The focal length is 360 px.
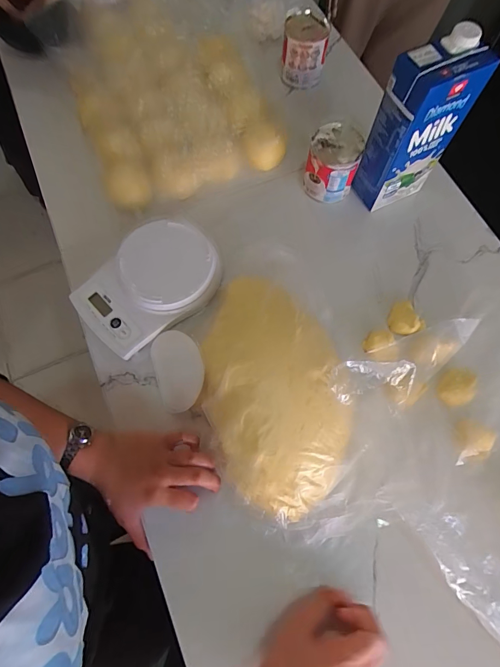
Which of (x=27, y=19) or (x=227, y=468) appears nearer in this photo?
(x=227, y=468)

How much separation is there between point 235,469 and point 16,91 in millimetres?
784

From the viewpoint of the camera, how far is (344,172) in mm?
478

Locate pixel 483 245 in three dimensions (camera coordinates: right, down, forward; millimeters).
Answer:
(334, -125, 515)

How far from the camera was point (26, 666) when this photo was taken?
0.612 feet

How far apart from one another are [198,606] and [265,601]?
0.252ft

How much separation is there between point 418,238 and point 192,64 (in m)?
0.421

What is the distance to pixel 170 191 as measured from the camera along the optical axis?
1.705 ft

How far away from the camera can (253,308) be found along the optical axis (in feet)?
1.395

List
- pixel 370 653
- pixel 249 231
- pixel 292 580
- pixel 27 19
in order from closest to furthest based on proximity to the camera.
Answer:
pixel 370 653 < pixel 292 580 < pixel 249 231 < pixel 27 19

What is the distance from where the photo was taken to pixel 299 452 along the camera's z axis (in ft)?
1.257

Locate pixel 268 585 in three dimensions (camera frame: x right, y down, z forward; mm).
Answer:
(21, 290, 421)

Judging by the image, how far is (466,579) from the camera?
35.5 cm

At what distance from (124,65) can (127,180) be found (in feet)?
0.828

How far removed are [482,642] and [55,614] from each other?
417 mm

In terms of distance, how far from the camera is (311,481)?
38.5cm

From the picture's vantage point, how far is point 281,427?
38.6cm

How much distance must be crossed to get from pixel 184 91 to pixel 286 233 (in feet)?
0.976

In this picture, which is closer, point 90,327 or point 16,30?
point 90,327

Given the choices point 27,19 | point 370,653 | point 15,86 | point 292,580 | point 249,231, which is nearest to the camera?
point 370,653

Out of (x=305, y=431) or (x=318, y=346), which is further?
(x=318, y=346)

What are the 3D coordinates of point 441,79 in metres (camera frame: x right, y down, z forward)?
(0.189, -0.252, 0.355)

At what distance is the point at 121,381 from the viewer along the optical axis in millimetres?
459
